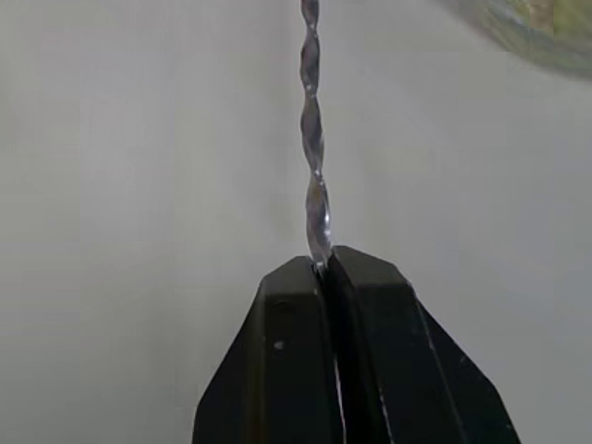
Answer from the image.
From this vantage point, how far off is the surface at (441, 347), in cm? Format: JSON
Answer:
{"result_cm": 7.1}
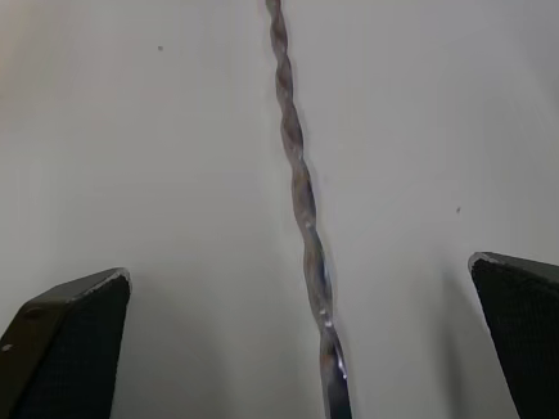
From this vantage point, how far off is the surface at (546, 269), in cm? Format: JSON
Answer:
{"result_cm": 8.6}
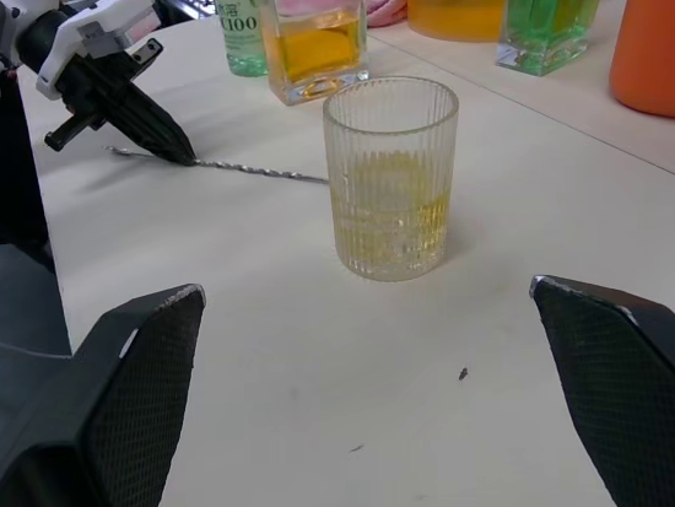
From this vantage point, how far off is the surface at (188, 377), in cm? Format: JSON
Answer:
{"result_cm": 9.4}
